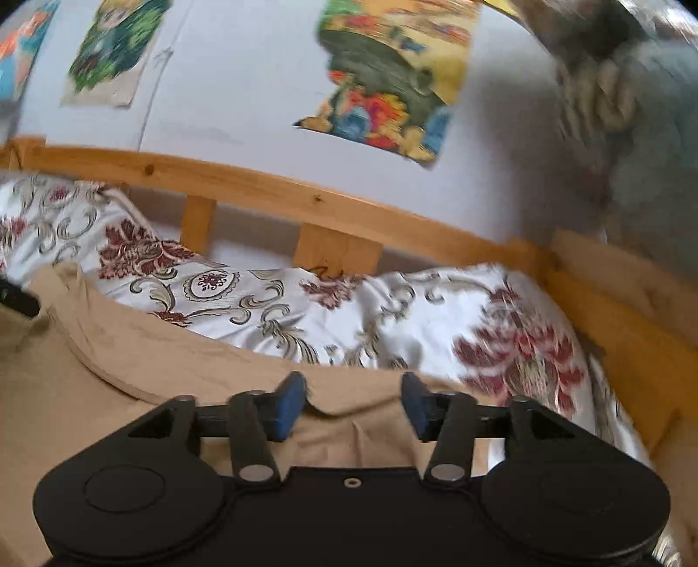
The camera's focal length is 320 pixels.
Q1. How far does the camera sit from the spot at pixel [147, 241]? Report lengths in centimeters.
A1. 41.6

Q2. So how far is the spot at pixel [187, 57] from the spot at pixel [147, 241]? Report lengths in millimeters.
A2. 355

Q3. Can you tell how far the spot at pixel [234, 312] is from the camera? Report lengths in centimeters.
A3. 36.0

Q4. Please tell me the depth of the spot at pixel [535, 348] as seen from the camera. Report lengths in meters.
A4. 0.286

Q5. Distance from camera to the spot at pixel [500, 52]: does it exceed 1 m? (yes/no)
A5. no

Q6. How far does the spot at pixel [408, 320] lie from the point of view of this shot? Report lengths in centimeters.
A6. 33.1

